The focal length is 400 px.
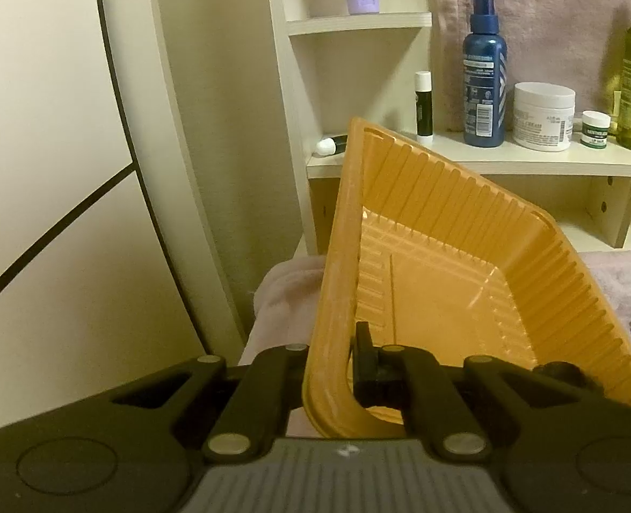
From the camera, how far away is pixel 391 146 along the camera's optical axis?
0.297 m

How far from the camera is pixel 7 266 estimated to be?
0.255m

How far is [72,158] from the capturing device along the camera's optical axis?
1.079 feet

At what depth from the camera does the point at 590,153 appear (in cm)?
31.0

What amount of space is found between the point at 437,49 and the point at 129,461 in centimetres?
40.0

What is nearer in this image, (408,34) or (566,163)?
(566,163)

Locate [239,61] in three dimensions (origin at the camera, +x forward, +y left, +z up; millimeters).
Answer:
(400, 87, 213)

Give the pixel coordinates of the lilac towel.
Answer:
[600,279]

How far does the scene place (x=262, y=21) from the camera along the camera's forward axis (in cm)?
37.0

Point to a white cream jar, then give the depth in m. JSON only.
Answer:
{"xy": [544, 117], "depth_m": 0.302}

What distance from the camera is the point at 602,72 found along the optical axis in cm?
30.5

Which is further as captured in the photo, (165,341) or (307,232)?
(165,341)

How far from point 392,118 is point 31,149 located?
0.359 metres

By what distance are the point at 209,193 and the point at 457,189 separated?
318 millimetres

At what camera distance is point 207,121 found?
0.443 meters

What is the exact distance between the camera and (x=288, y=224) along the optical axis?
0.517 metres

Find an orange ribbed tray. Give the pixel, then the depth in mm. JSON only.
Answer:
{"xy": [444, 289], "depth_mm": 286}

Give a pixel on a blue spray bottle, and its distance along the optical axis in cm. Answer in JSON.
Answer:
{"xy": [485, 69], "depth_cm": 29.9}

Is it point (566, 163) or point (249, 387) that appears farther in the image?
point (566, 163)

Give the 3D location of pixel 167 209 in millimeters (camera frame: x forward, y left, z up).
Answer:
(471, 184, 56)

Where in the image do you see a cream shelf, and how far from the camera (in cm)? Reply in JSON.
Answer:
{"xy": [519, 160], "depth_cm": 31.4}

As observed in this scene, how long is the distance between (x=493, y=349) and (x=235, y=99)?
14.53 inches
